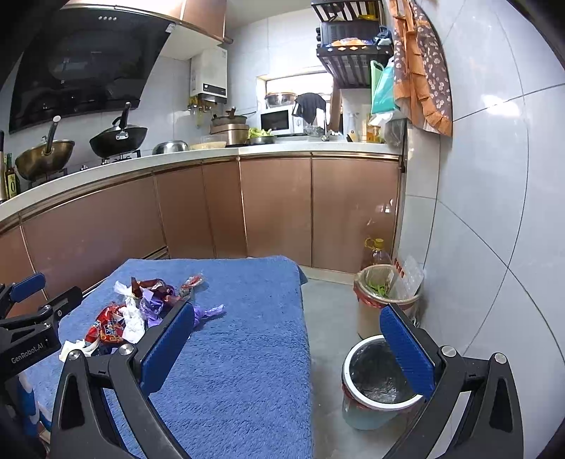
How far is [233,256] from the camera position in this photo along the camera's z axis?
52.05 inches

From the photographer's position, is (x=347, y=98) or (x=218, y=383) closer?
(x=218, y=383)

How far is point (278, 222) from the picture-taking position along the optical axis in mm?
1288

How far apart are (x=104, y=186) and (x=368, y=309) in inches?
41.88

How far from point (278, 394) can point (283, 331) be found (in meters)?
0.127

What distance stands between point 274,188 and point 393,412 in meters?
1.159

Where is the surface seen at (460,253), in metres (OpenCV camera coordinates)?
(0.491, 0.058, 0.453)

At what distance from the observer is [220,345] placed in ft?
1.043

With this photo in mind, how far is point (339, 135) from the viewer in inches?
58.05

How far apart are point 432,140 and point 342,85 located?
37.63 inches

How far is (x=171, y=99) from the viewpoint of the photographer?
1.274 meters

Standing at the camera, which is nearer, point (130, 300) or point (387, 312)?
point (387, 312)

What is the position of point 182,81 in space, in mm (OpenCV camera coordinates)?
(-794, -1181, 1301)

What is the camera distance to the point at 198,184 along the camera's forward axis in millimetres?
992

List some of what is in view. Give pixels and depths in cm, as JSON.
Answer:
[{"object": "round white-rimmed bin", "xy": [378, 385], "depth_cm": 50.2}, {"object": "oil bottle", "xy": [376, 252], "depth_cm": 99.3}, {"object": "red-edged liner", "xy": [372, 296], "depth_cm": 69.8}]

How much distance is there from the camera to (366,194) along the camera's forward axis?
1.024 meters

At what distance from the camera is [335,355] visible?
76.7cm

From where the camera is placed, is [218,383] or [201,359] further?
[201,359]
